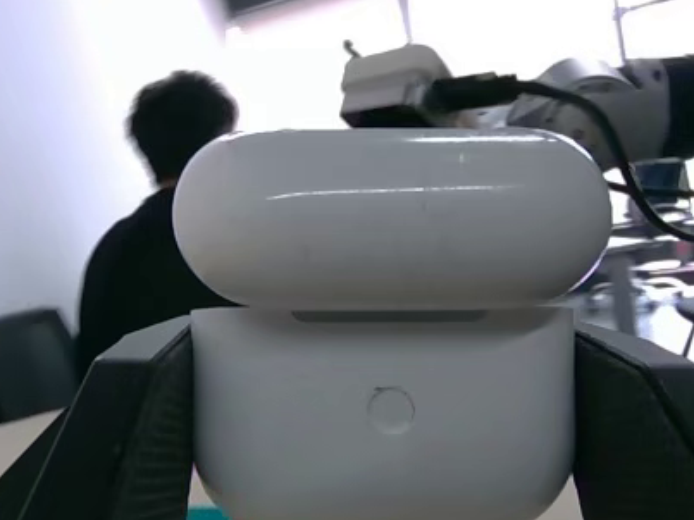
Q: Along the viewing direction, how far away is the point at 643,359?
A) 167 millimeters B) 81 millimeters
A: B
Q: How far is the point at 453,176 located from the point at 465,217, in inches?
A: 0.2 inches
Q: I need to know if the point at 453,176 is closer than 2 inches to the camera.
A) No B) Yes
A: A
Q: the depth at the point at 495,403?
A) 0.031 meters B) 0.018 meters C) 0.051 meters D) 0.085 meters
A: D
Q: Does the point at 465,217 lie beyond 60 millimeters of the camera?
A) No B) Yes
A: B
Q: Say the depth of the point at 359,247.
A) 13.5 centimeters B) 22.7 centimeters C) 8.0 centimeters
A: C
